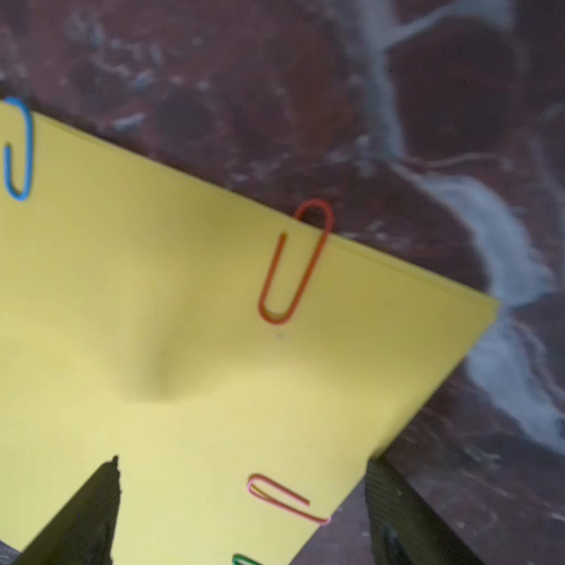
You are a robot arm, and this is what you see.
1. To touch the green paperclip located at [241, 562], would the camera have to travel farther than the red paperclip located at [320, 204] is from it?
Yes
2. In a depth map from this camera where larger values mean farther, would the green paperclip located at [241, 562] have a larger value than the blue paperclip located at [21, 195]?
Yes
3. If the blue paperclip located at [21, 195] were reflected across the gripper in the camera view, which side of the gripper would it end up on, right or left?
Right
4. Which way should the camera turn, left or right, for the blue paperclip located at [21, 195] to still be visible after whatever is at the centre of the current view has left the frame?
Left
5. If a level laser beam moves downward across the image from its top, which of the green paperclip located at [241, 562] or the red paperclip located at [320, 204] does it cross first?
The red paperclip
